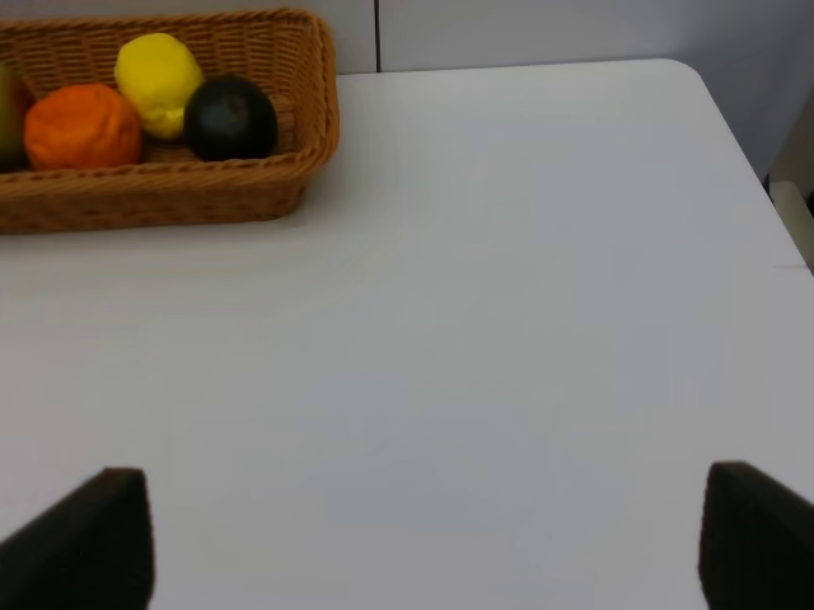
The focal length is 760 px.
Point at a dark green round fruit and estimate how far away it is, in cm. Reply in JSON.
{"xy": [230, 117], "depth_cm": 51.1}
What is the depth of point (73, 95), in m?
0.514
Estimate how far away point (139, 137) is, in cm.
54.0
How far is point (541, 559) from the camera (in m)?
0.370
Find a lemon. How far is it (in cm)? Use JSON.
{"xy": [159, 75], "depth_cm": 53.0}
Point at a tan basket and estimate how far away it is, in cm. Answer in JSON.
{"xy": [281, 50], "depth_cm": 60.1}
